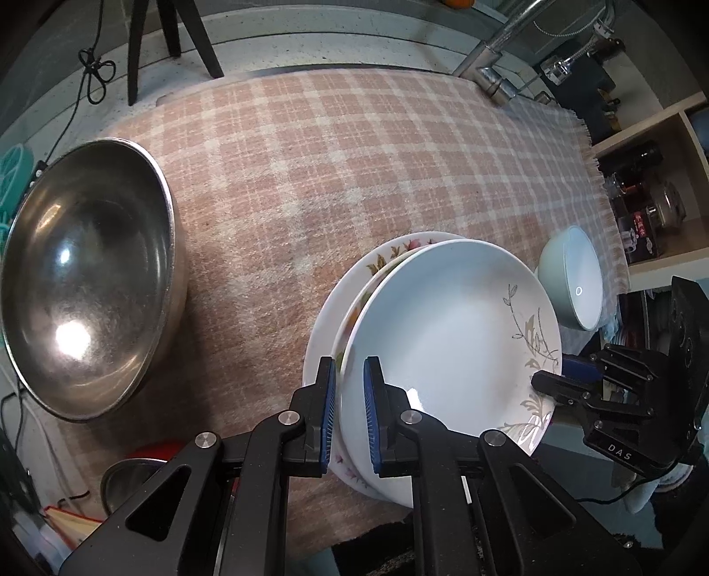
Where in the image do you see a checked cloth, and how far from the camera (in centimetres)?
x=354, y=155, 20.2 cm
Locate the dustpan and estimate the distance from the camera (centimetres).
I can't find the dustpan in this picture.
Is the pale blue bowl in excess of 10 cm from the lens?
yes
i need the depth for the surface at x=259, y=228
About 17.2 cm from the camera.
